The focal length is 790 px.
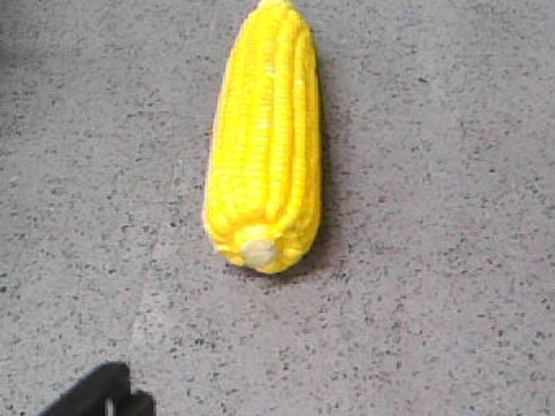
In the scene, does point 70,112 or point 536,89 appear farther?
point 70,112

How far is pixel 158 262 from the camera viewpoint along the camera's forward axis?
14.27 inches

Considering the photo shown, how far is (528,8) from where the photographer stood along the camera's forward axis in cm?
45.3

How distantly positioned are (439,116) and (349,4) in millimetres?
115

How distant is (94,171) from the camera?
40.6 centimetres

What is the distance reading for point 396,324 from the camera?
32.3cm

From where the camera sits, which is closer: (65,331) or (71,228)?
(65,331)

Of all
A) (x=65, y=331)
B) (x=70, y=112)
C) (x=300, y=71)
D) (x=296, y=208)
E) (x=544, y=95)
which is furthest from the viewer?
(x=70, y=112)

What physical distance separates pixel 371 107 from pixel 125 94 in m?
0.14

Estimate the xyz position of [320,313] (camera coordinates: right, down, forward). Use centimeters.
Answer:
(1.8, 4.4, 33.2)

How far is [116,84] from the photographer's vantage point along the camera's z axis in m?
0.45

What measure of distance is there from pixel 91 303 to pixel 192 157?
93 millimetres

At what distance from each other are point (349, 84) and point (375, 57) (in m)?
0.03

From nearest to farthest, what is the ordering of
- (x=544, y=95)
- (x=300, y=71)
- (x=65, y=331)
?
(x=65, y=331) < (x=300, y=71) < (x=544, y=95)

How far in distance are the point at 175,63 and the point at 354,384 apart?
0.23 m

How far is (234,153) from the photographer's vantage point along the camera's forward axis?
333 millimetres

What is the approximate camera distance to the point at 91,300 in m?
0.35

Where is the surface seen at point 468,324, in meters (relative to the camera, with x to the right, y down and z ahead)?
(0.078, 0.048, 0.318)

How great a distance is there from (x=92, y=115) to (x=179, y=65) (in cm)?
5.7

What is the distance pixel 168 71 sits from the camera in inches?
17.84

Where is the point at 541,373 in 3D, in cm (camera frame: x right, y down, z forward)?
(10.1, 6.4, 29.9)

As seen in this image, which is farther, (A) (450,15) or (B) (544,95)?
(A) (450,15)

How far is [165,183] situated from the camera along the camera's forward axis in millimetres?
395
